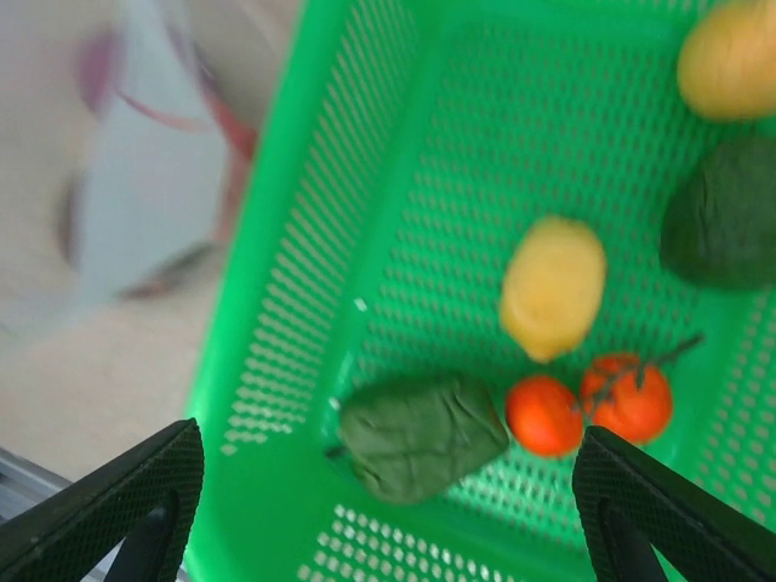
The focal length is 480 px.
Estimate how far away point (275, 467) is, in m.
0.259
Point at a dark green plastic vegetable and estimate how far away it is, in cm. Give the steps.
Location: (416, 435)
Edges: (353, 461), (490, 402)
Apparent size = sqrt((490 - 353)^2 + (461 - 402)^2) = 149 px
Physical size ≈ 7.2 cm
Distance from the camera = focal length * physical size / apparent size = 480 * 7.2 / 149 = 23.2 cm
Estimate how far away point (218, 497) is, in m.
0.224
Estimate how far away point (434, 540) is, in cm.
26.4
